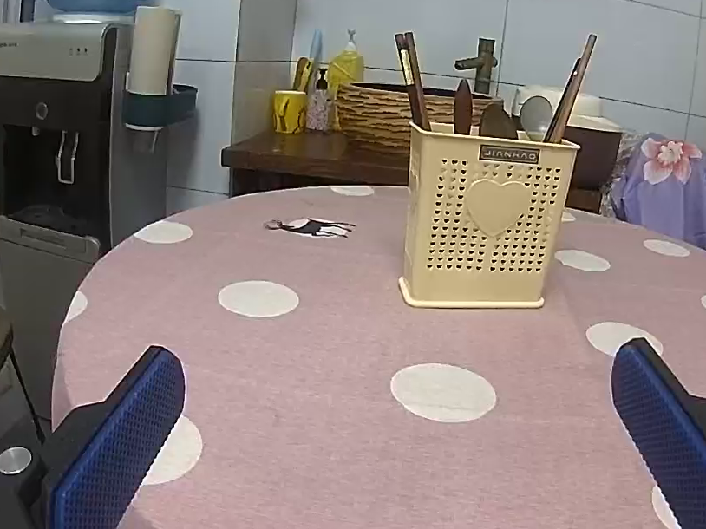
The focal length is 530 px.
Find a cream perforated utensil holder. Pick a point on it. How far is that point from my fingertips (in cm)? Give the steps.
Where the fingertips would meet: at (397, 333), depth ≈ 13.1 cm
Cream perforated utensil holder: at (486, 202), depth ≈ 44.2 cm
Forward = object depth - fingertip depth = 44.2 - 13.1 = 31.1 cm
Right of the fingertips ≈ 7.4 cm
Down from the fingertips ≈ -2.8 cm
Straight-line distance = √(forward² + right² + down²) = √(31.1² + 7.4² + (-2.8)²) = 32.1 cm
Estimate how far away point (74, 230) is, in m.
0.927
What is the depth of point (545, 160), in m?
0.438
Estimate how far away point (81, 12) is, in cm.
89.1
